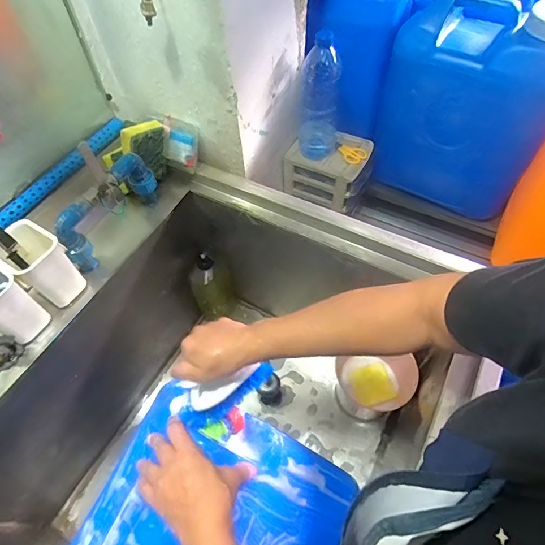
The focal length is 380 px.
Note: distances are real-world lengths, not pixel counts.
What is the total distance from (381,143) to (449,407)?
2.023 ft

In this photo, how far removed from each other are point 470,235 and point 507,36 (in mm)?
487

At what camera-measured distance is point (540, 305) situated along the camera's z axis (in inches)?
10.98

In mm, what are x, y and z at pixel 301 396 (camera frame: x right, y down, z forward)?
(66, 288, 913)

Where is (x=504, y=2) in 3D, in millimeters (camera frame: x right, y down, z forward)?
(427, -499, 708)

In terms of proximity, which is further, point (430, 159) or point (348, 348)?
point (430, 159)

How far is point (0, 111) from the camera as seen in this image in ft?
1.713

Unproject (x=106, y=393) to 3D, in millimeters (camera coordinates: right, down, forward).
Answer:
(-408, 296, 938)

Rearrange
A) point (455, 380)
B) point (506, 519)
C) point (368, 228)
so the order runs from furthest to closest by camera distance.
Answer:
point (368, 228) > point (455, 380) > point (506, 519)

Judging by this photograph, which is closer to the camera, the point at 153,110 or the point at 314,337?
the point at 314,337

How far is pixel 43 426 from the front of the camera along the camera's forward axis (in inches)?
34.61

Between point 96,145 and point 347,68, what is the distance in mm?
518

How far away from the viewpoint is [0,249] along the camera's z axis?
1.771ft

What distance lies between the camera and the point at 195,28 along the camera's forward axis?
1.736 feet

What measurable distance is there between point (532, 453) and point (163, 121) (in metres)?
0.691

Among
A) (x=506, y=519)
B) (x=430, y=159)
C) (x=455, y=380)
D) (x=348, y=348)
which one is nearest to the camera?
(x=506, y=519)

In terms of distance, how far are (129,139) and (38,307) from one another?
30.7cm

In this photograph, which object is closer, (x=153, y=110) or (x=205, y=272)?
(x=153, y=110)

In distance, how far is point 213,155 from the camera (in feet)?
2.412

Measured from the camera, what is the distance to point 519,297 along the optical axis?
0.298 meters

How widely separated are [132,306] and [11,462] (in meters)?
0.408

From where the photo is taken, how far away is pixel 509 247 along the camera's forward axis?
972 mm

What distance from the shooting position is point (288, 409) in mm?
900
